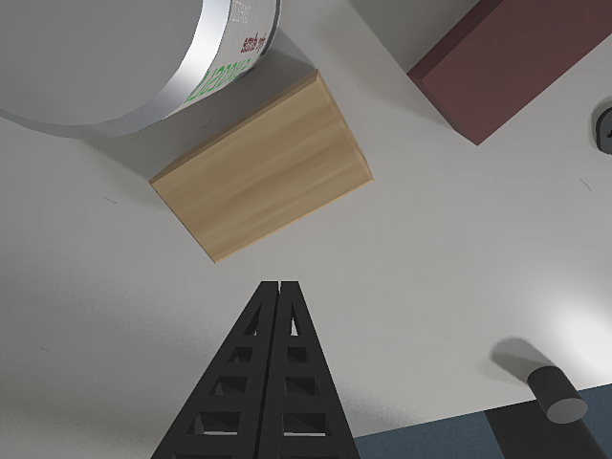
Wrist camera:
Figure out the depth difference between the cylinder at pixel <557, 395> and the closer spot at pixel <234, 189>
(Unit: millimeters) I'd say 75 millimeters.
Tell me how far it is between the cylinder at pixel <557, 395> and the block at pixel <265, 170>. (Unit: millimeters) I get 236 millimeters.
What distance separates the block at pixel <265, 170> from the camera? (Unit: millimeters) I'd estimate 159 millimeters.
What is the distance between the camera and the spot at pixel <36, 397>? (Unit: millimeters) Approximately 288 millimeters.
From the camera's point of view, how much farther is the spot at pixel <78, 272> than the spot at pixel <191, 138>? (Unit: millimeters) I'd say 41 millimeters.
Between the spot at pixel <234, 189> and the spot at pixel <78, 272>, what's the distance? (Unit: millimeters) Somewhere around 138 millimeters.
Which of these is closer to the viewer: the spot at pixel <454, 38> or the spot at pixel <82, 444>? That would be the spot at pixel <454, 38>.
